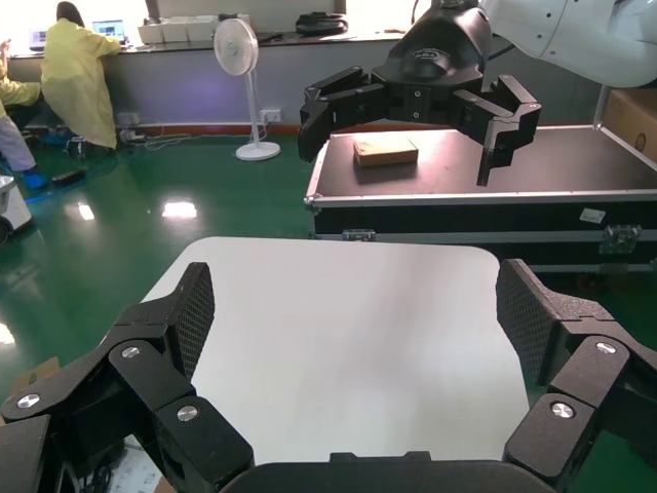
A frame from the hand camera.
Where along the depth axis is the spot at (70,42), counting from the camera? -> About 343.2 cm.
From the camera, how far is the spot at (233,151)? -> Roughly 368.4 cm from the viewpoint.
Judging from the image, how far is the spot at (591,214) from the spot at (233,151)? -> About 279.7 cm apart.
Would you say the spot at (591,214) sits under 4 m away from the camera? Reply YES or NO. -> YES
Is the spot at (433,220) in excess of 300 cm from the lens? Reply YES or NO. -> NO
